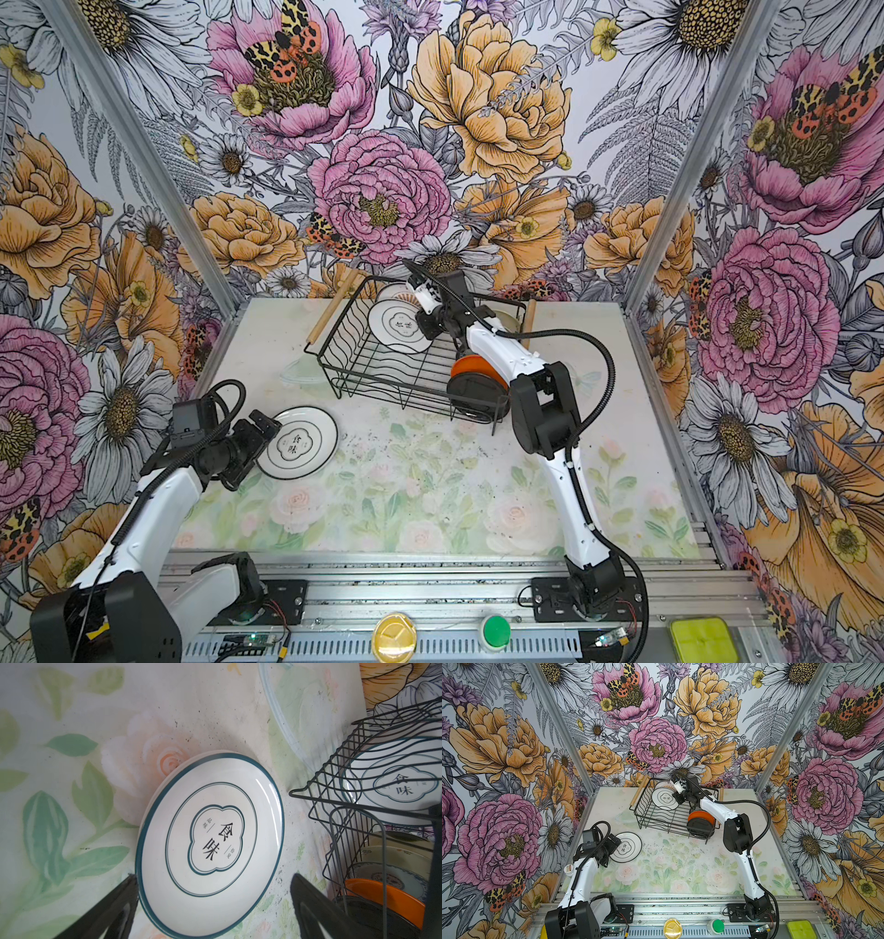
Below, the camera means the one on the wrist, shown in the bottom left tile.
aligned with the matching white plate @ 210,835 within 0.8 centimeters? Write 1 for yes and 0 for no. 0
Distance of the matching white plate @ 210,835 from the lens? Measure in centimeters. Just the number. 16.2
